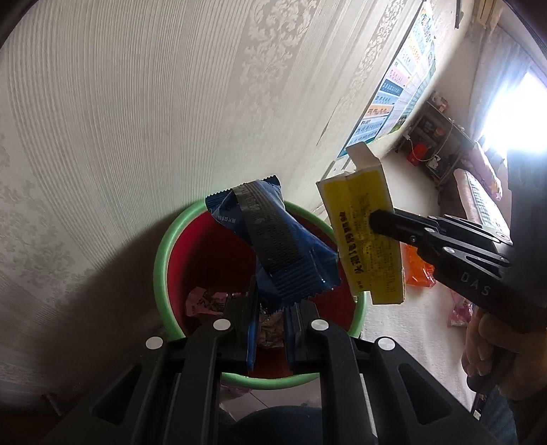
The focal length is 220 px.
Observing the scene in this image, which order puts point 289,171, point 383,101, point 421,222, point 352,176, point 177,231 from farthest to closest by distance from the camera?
point 383,101, point 289,171, point 177,231, point 352,176, point 421,222

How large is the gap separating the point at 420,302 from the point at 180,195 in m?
0.41

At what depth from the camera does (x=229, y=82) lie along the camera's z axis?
6.35 inches

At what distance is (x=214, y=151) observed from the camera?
0.22 m

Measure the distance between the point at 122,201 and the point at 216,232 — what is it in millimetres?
159

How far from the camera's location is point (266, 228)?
86mm

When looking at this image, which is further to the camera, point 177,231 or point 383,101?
point 383,101

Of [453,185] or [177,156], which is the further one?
[453,185]

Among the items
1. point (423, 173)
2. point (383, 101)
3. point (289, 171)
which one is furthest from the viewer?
point (423, 173)

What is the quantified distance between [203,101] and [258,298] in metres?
0.16

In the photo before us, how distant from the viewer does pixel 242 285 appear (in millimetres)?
374

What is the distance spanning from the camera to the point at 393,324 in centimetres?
26.2

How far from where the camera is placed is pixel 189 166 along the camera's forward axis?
20.7cm

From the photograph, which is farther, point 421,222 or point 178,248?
point 178,248

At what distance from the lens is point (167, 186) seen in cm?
20.1

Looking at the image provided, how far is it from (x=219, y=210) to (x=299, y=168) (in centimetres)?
37.3

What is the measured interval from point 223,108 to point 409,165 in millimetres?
2375

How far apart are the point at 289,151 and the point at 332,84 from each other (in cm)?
13.7

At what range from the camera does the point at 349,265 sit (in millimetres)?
169

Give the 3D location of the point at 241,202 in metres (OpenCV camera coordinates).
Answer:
(-0.014, -0.009, 0.098)

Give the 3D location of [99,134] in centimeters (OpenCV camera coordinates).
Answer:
(-12.0, -6.2, 10.6)

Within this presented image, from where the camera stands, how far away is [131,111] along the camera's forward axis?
0.12 m

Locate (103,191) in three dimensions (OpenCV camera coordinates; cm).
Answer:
(-14.1, -2.7, 13.8)
